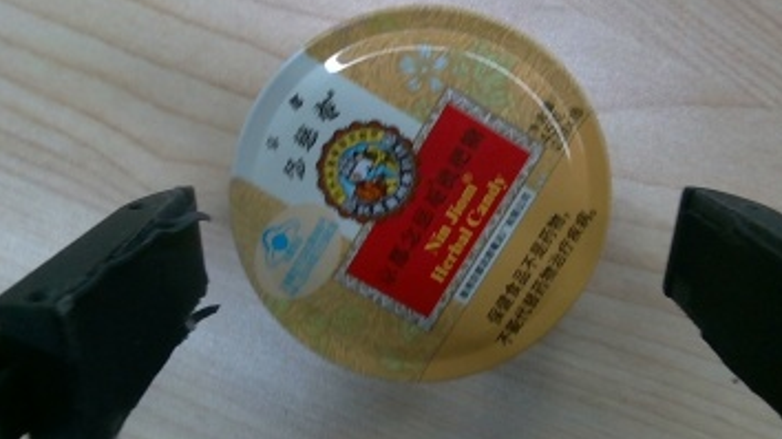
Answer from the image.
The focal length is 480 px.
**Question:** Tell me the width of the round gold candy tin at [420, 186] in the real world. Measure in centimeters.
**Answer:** 6.8 centimeters or so.

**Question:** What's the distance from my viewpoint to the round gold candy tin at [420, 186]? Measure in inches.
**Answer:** Estimated at 3.4 inches.

